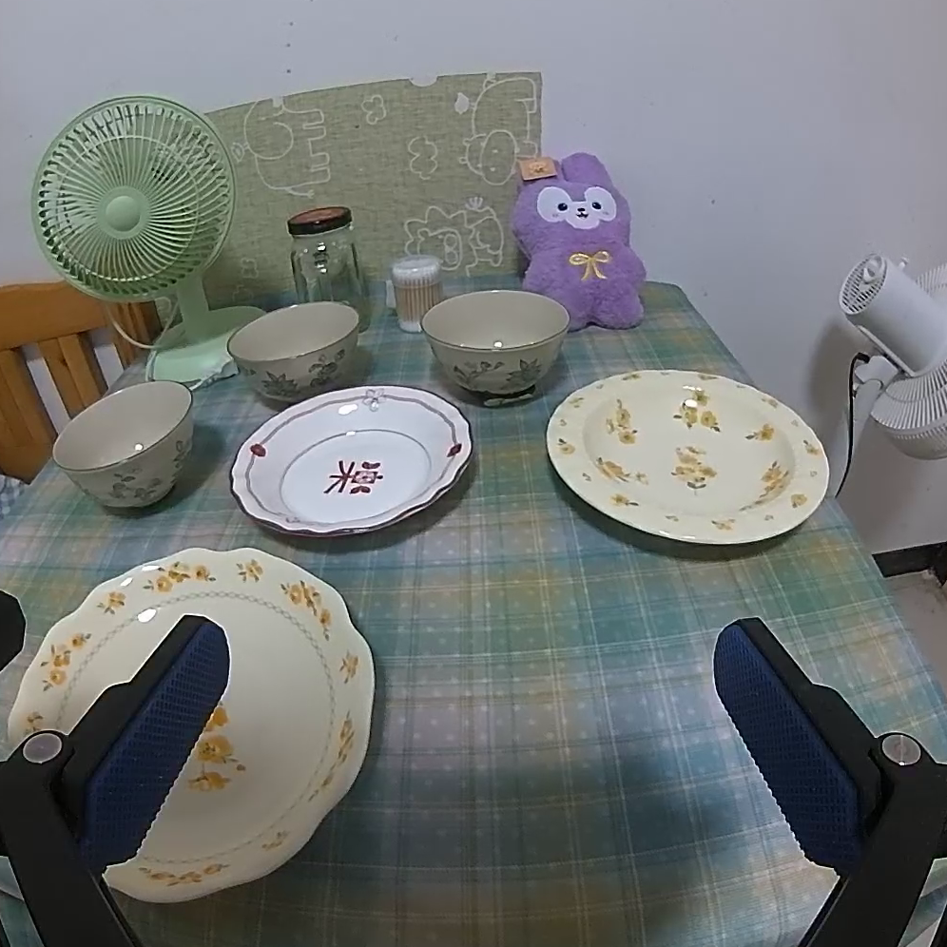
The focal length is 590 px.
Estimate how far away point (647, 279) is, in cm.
74.3
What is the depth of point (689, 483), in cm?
39.8
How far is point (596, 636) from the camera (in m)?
0.309
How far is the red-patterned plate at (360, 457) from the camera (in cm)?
42.4
